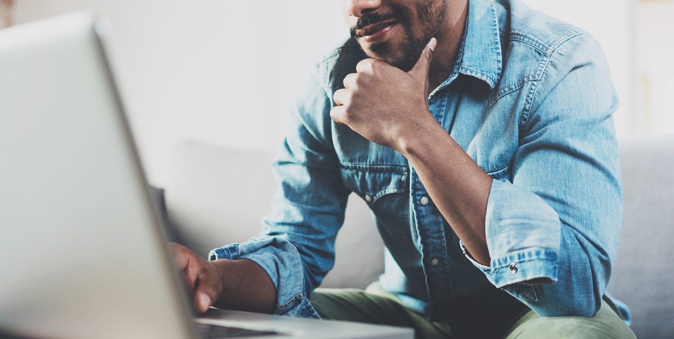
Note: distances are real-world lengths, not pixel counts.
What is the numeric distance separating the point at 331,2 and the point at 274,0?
271mm

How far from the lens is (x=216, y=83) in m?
2.36

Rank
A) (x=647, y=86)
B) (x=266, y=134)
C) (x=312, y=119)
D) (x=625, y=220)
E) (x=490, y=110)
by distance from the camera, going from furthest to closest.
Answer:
(x=647, y=86)
(x=266, y=134)
(x=625, y=220)
(x=312, y=119)
(x=490, y=110)

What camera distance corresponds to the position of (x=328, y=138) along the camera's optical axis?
1037mm

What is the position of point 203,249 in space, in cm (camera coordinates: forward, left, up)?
(150, 39, -23)

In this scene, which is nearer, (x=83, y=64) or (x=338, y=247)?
(x=83, y=64)

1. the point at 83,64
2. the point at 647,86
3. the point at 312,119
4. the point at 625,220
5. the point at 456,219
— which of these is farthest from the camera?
the point at 647,86

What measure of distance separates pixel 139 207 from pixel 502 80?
0.70 meters

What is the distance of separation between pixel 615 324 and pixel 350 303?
56 cm

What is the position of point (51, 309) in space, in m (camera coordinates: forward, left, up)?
(0.42, 0.23, -0.11)

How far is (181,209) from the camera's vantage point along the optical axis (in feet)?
5.00

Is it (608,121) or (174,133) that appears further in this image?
(174,133)

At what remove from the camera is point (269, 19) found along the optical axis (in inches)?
91.4

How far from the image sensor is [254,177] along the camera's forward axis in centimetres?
153

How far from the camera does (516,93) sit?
0.85 metres

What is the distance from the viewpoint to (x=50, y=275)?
407 mm

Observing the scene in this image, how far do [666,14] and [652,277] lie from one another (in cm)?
543

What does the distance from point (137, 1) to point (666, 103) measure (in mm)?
7702

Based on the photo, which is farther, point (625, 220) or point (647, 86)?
point (647, 86)

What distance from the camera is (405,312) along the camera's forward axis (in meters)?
1.12

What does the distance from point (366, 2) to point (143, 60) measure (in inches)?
68.0

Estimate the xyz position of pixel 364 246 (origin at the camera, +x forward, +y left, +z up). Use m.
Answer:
(1.43, -0.08, -0.21)

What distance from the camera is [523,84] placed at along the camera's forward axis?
841mm
